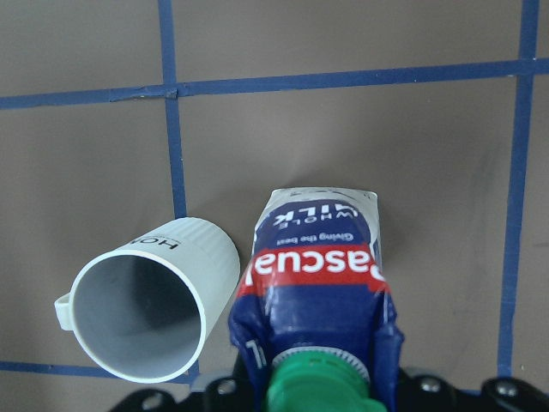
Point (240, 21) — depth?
27.5 centimetres

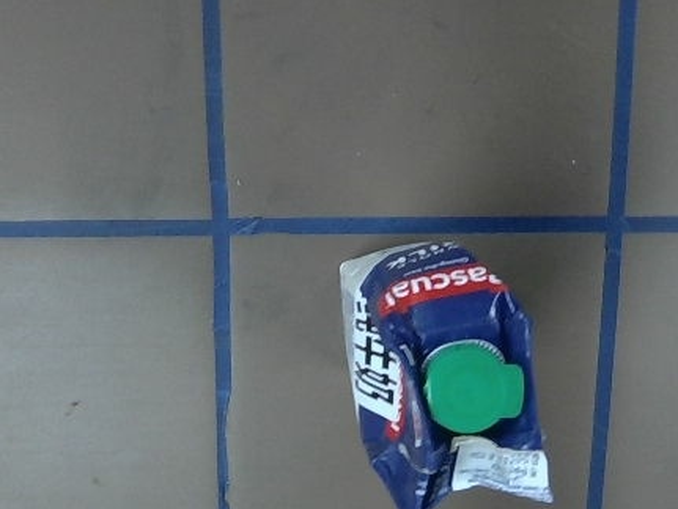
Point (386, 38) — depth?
42.4 centimetres

